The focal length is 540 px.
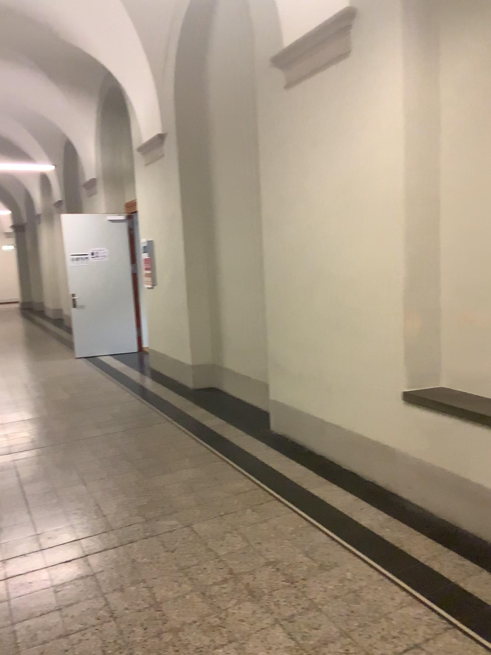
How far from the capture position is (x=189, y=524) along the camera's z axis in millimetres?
3168

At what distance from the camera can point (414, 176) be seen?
3.19m

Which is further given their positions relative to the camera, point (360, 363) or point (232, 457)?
point (232, 457)

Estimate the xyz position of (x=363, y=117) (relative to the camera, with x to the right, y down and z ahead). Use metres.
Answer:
(0.74, -1.27, 3.40)

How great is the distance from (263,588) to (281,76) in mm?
3504

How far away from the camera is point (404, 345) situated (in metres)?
3.30

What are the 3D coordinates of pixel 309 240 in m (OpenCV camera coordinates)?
(0.49, -0.60, 4.06)

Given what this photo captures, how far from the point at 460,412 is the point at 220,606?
1.59 metres

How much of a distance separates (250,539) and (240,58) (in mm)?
3844

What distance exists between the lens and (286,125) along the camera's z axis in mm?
4152

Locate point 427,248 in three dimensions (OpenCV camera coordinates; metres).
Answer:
(1.10, -0.43, 3.27)

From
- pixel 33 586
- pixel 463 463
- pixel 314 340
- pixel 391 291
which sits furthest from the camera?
pixel 314 340

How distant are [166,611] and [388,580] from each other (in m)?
1.04

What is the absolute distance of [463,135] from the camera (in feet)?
10.00

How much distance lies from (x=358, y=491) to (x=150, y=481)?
1.43 m

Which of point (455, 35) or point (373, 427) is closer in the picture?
point (455, 35)

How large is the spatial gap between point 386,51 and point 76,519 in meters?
3.36

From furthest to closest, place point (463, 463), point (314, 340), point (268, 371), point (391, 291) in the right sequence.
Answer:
point (268, 371) → point (314, 340) → point (391, 291) → point (463, 463)

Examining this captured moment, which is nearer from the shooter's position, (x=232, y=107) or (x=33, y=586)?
(x=33, y=586)

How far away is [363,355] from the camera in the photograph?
3.65 meters

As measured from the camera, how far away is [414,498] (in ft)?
10.8

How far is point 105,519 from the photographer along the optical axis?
3.28 meters

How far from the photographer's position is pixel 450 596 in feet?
7.92
